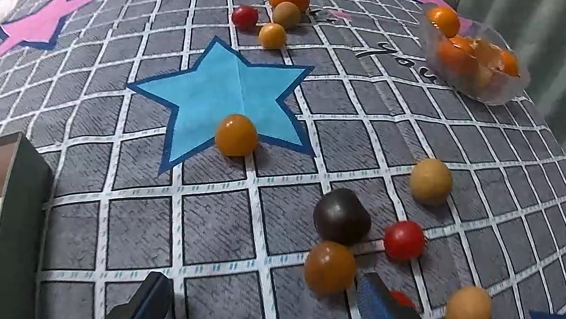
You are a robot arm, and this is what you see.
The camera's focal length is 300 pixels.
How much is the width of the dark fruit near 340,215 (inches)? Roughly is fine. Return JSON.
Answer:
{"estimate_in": 1}
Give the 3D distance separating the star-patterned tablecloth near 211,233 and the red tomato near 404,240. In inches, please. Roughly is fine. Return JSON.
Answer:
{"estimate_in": 4}
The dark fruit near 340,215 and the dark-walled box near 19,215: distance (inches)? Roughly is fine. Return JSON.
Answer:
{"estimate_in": 6}
